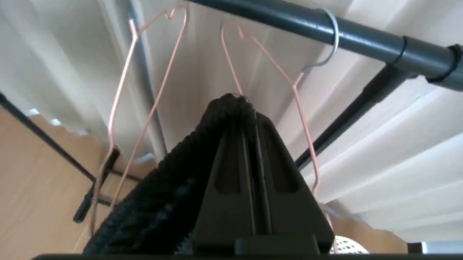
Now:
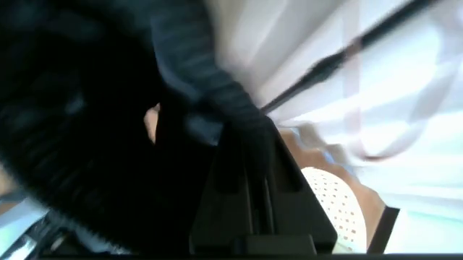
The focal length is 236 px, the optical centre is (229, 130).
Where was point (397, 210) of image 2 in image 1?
[419, 244]
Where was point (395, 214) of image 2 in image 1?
[420, 248]
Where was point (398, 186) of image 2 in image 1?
[405, 223]
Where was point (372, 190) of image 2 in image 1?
[387, 231]
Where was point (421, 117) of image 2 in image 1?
[382, 170]
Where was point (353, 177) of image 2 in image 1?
[365, 225]
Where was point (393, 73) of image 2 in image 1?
[342, 148]
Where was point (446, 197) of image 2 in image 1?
[450, 223]
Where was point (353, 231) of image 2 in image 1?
out of view
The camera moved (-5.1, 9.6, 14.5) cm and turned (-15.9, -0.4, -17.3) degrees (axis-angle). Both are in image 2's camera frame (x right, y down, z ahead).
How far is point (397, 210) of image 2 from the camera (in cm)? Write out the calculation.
Same point in image 1: (419, 244)
Lens distortion: small
With the camera's turn undone = (419, 244) rotated by (15.9, 0.4, 17.3) degrees = (371, 217)
Disparity in x = 371 - 397 = -26 px
Pixels from centre = 371 - 229 = 142 px
Depth = (focal length * move right - pixels from centre * move ahead) / disparity = (236 * (-5.1) - 142 * 14.5) / (-26) = (-1203.6 - 2059) / (-26) = -3262.6 / (-26) = 125.5 cm
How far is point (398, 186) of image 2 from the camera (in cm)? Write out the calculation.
Same point in image 1: (405, 223)
Lens distortion: small
With the camera's turn undone = (405, 223) rotated by (15.9, 0.4, 17.3) degrees = (368, 197)
Disparity in x = 368 - 398 = -30 px
Pixels from centre = 368 - 229 = 139 px
Depth = (focal length * move right - pixels from centre * move ahead) / disparity = (236 * (-5.1) - 139 * 14.5) / (-30) = (-1203.6 - 2015.5) / (-30) = -3219.1 / (-30) = 107.3 cm
